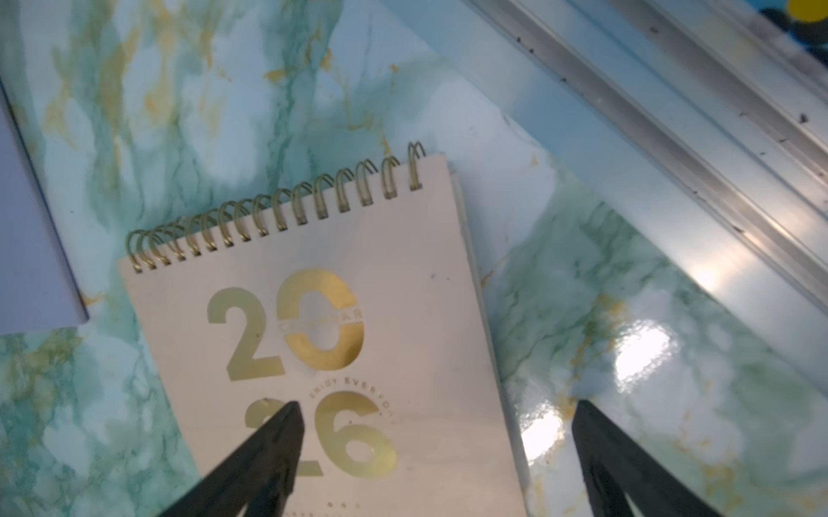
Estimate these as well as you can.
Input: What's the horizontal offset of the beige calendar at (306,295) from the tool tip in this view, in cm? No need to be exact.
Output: I'd say 4 centimetres to the left.
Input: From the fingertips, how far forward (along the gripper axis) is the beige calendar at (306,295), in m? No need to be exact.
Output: Approximately 0.02 metres.
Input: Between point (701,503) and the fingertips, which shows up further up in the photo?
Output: The fingertips are further up in the photo.
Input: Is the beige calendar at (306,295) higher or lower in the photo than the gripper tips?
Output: In the photo, the beige calendar at (306,295) appears higher than the gripper tips.
